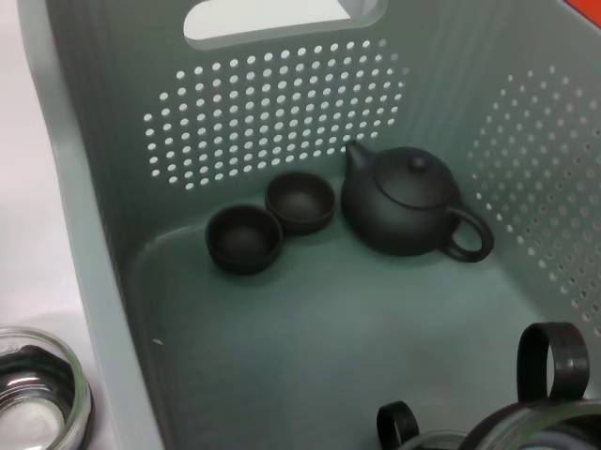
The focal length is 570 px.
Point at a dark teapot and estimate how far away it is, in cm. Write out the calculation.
Pixel: (401, 205)
Edges: (412, 254), (424, 151)
Size in the image = sqrt((424 - 412)^2 + (254 - 151)^2) = 104 px
Physical size ≈ 6.7 cm
Distance = focal length * physical size / size in the image = 570 * 6.7 / 104 = 36.7 cm
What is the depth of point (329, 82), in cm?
34.2
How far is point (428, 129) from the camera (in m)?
0.395
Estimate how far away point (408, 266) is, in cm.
38.1
